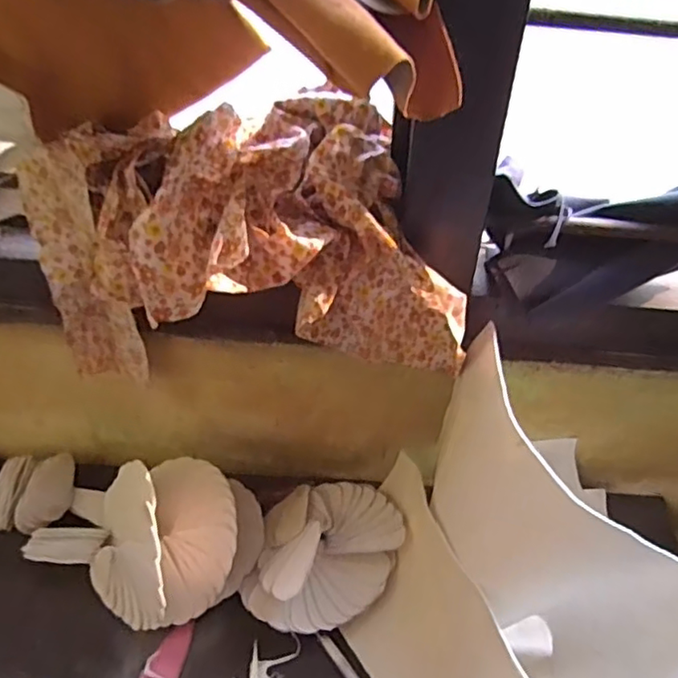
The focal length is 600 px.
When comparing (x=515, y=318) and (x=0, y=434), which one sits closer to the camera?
(x=515, y=318)

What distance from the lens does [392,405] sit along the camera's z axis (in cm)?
55.2

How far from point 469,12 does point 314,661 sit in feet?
1.613

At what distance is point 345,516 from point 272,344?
0.563ft

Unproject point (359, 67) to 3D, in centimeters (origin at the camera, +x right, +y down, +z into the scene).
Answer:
(1.2, -14.4, 33.1)

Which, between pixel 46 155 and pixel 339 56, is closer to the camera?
pixel 339 56

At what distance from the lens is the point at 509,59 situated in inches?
14.51

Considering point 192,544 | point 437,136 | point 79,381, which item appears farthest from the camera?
point 79,381

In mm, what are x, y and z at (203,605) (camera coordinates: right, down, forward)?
(-113, 226, 502)

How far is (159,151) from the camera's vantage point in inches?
16.67

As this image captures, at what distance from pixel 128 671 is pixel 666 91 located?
117.8 centimetres

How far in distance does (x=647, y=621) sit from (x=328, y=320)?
0.334 m

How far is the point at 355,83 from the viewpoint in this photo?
0.339 metres

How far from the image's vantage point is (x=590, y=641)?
461 mm

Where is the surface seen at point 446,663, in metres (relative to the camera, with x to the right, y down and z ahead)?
(0.083, 0.251, 0.443)

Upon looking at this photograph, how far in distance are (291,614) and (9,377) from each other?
1.110ft

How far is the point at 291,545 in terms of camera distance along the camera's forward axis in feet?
1.706

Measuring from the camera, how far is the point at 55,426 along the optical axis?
613 millimetres

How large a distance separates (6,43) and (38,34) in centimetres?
2.7

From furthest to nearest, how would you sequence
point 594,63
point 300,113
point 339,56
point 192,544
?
point 594,63, point 192,544, point 300,113, point 339,56

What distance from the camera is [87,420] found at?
608 mm

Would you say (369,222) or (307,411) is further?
(307,411)

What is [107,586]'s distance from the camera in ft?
1.713
